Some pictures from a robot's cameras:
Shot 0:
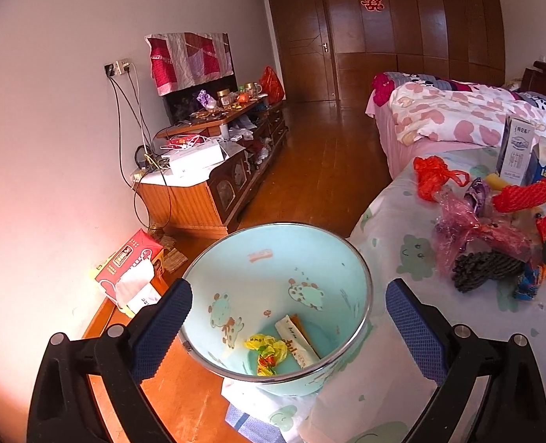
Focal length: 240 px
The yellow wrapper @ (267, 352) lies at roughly 37.7 cm from the camera.
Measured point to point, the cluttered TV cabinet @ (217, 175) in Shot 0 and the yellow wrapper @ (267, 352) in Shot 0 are 91.7 cm apart.
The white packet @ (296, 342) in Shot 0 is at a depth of 39.6 cm.
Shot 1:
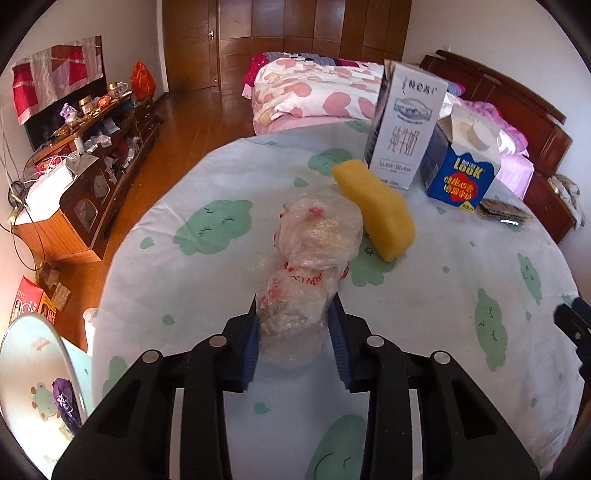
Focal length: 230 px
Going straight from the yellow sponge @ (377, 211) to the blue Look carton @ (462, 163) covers 13.5 cm.
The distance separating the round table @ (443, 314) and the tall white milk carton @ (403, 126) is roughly 16.3 cm.
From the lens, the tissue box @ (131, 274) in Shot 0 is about 82.9 cm away.
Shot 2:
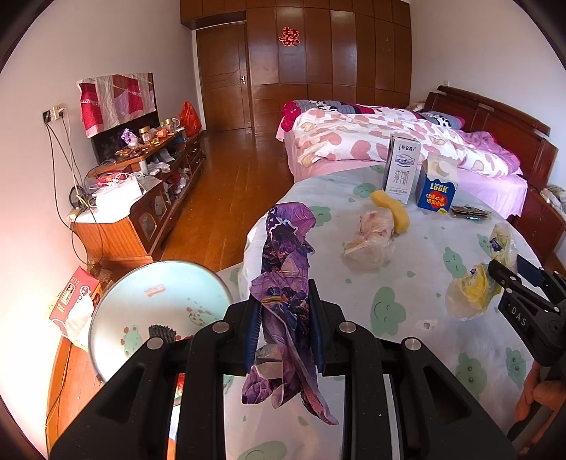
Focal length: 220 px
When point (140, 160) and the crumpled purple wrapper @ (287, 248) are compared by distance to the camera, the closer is the crumpled purple wrapper @ (287, 248).
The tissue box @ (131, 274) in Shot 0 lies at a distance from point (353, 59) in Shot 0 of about 342.6 cm.
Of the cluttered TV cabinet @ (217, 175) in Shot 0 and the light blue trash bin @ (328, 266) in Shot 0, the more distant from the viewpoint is the cluttered TV cabinet.
